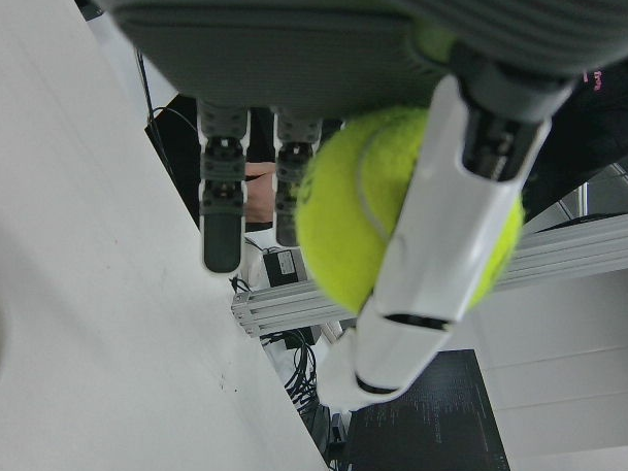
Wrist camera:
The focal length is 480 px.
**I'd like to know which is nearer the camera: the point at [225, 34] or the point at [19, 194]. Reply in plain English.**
Between the point at [225, 34] and the point at [19, 194], the one closer to the camera is the point at [225, 34].

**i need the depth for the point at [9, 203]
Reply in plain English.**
The estimated depth of the point at [9, 203] from the camera is 36 centimetres.

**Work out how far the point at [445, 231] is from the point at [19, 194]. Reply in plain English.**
As the crow flies, the point at [445, 231] to the point at [19, 194] is 38 centimetres.

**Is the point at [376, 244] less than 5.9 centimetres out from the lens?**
no

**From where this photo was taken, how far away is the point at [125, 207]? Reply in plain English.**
The photo places the point at [125, 207] at a depth of 50 centimetres.

